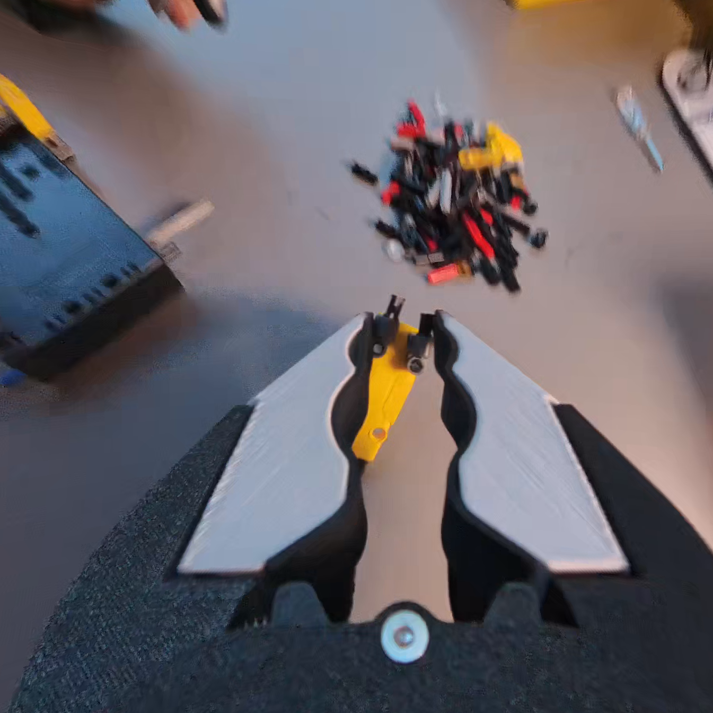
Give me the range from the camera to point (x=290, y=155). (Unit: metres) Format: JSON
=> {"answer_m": 0.237}
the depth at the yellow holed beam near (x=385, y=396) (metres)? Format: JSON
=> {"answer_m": 0.155}
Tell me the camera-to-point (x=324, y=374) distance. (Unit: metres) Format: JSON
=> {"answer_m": 0.105}
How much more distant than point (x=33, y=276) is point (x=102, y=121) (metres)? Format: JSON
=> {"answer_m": 0.059}
